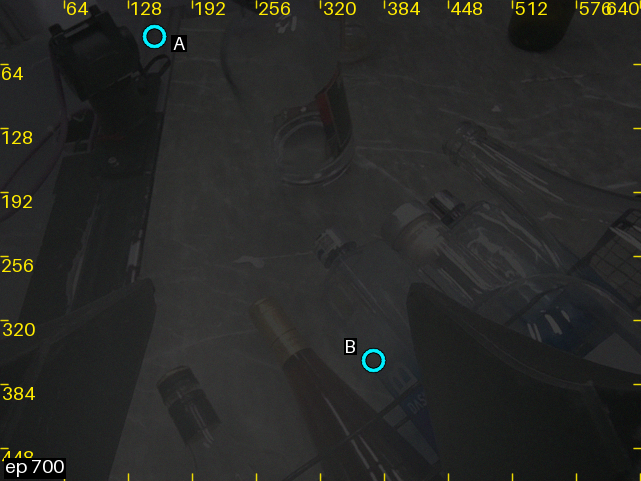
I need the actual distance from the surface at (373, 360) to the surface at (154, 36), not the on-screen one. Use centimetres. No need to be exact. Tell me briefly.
Close to 65 cm.
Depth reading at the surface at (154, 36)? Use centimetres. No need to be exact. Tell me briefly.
70 cm or so.
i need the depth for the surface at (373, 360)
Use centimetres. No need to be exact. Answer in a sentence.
It's about 34 cm away.
